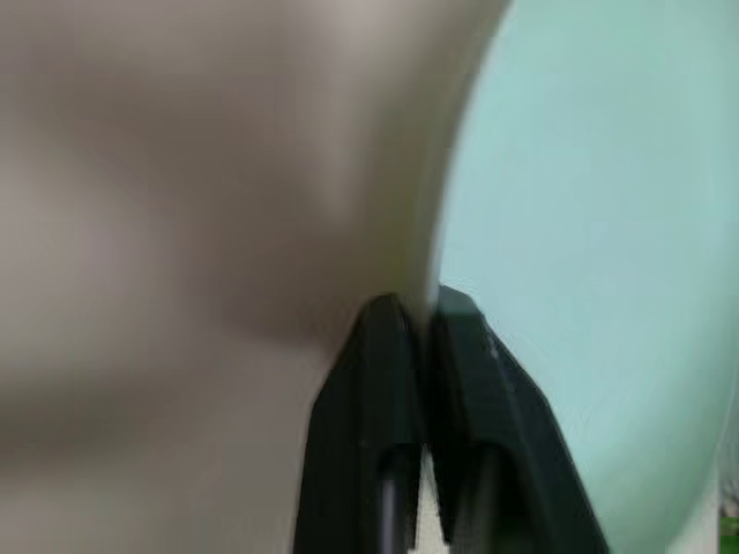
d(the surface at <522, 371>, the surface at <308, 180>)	55 mm
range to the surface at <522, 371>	72 mm
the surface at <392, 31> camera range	98 mm
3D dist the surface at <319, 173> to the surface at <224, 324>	36 mm
